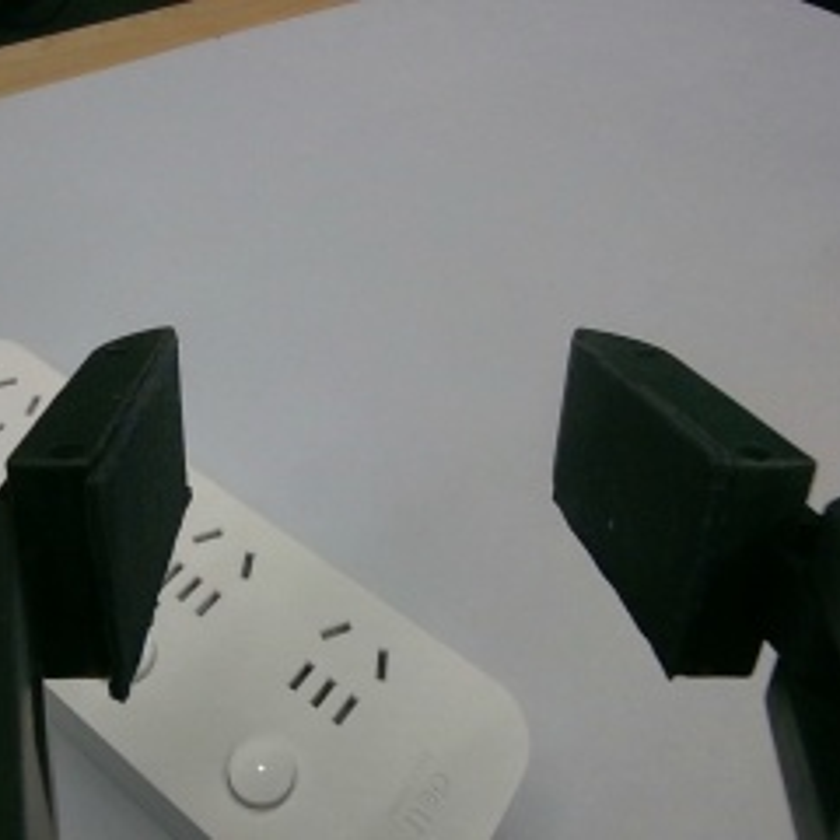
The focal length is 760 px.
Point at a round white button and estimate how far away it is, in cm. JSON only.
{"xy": [264, 761], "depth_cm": 16.2}
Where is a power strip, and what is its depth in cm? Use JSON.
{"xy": [306, 726], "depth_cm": 17.0}
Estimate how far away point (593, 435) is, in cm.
10.1
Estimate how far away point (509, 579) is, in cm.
23.5
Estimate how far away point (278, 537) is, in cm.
20.0
